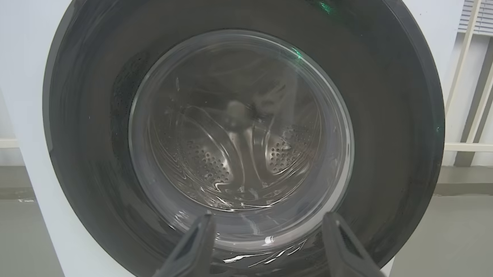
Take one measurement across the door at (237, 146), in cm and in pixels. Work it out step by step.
True span ≈ 46.3 cm
Endpoints: (47, 146), (443, 146)
Span in pixels = 443 − 47 = 396 px
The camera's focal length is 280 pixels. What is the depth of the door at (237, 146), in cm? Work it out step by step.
Depth = focal length × true span / span in pixels = 280 × 46.3 / 396 = 32.7 cm
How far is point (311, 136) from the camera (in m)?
0.401
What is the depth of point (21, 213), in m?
0.992
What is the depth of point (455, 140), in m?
1.438
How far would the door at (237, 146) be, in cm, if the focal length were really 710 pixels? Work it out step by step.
Depth = focal length × true span / span in pixels = 710 × 46.3 / 396 = 83.0 cm
